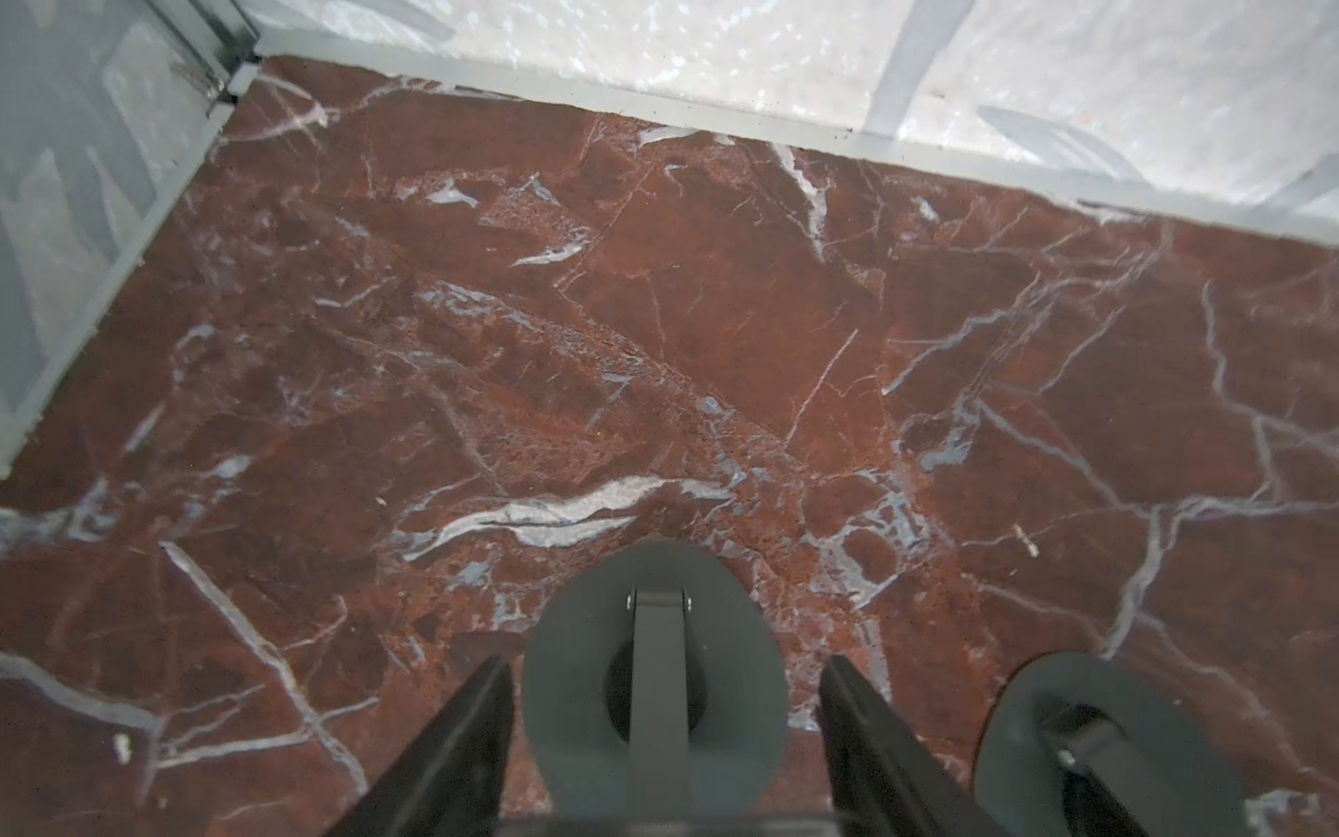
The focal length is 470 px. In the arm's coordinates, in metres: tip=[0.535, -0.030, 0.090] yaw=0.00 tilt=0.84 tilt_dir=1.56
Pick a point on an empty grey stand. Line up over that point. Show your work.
Empty grey stand: at (579, 674)
Going straight down, the gripper lands at: (664, 650)
Offset right in the picture ≈ -0.028 m
Offset up in the picture ≈ -0.005 m
Picture right, in the arm's axes = (cos(yaw), sin(yaw)) = (cos(0.00), sin(0.00)) = (1.000, 0.000)
Picture up, in the arm's axes = (-sin(yaw), cos(yaw)) = (0.000, 1.000)
Move = offset right × picture right + offset up × picture up = -0.028 × (1.000, 0.000) + (-0.005) × (0.000, 1.000) = (-0.028, -0.005) m
New position = tip + move = (0.535, -0.030) + (-0.028, -0.005) = (0.507, -0.035) m
Distance to move = √((-0.028)² + (-0.005)²) = 0.028 m
Lined up to begin with (within 0.02 m)? 0.028 ≥ 0.02, so no
